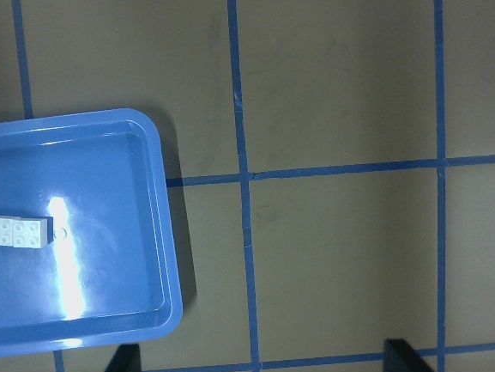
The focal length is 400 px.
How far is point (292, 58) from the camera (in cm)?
46.5
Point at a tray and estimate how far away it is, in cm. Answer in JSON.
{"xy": [84, 171], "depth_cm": 47.4}
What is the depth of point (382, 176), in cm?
48.3
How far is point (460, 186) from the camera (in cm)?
48.6
